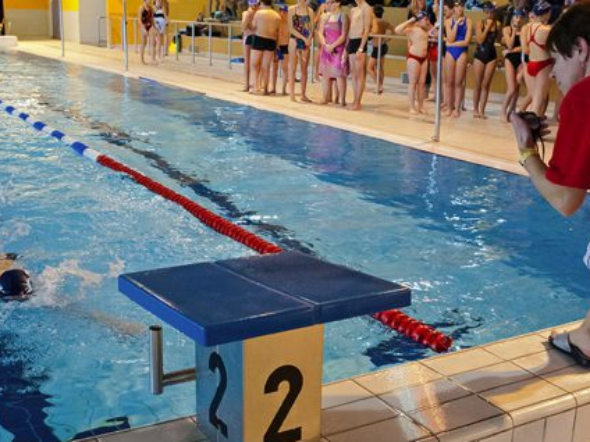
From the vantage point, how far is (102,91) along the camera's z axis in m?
12.7

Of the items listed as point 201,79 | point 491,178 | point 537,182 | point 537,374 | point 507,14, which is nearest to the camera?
point 537,182

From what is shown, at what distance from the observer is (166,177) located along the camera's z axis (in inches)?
262

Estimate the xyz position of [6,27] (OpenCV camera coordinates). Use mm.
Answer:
(-10525, -7087, 30360)

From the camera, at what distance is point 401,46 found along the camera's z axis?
15.1m

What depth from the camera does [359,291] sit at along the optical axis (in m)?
1.85

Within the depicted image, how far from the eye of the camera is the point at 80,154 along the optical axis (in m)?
7.35

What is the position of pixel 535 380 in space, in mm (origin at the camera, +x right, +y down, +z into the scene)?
(699, 464, 2357)

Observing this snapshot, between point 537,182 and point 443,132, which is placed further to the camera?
point 443,132

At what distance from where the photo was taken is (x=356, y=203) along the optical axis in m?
5.79

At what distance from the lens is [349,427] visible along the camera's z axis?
80.9 inches

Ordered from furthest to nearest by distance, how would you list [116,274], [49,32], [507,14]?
[49,32] > [507,14] > [116,274]

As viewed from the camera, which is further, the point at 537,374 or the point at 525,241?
the point at 525,241

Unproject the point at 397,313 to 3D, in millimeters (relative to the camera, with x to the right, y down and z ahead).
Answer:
(457, 412, 3632)

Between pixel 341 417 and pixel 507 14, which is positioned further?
pixel 507 14

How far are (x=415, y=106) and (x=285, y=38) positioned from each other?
2.52 m

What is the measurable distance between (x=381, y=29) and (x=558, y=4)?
126 inches

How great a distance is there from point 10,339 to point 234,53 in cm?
1746

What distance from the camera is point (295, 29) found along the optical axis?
11170mm

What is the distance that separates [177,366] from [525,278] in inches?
80.0

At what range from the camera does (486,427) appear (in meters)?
2.07

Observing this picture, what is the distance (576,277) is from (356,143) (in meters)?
4.00

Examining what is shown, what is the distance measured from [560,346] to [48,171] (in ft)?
16.5
